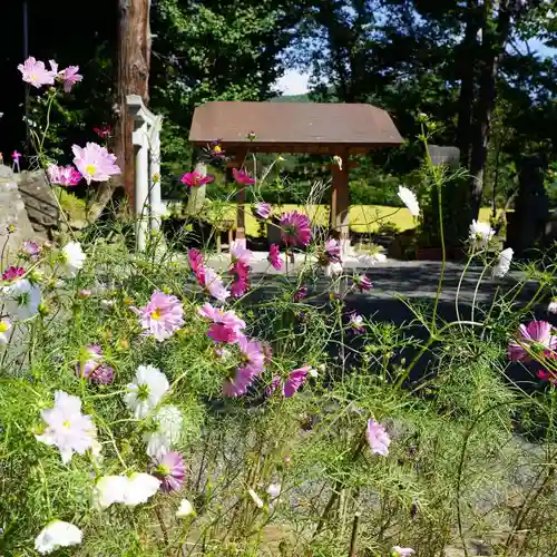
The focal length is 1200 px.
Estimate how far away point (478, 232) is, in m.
1.841
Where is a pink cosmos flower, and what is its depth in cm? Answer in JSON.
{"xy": [95, 163], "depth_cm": 172.7}
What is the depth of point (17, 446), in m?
1.552
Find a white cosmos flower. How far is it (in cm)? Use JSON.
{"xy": [67, 427], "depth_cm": 150.2}
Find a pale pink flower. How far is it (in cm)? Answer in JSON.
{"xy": [162, 315], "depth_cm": 163.0}
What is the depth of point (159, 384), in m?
1.565
